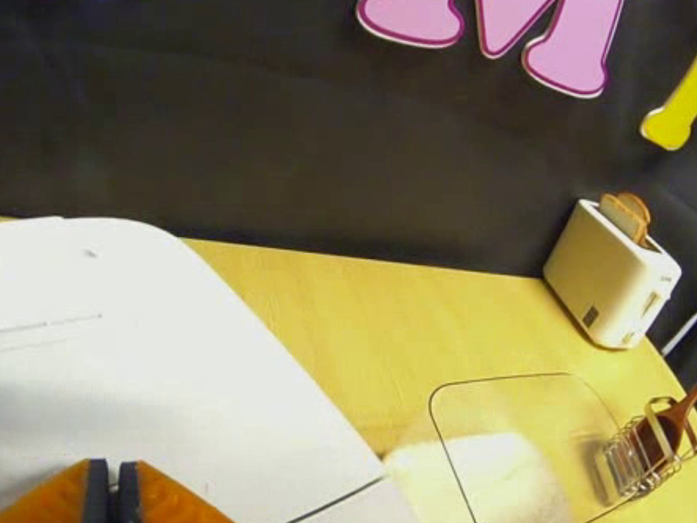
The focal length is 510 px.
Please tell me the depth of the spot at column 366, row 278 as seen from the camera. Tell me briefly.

Roughly 702 mm.

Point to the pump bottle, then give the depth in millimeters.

The camera can't see the pump bottle from here.

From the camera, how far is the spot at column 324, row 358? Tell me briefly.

I'd estimate 544 mm.

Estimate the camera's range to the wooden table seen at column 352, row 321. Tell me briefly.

614 mm.

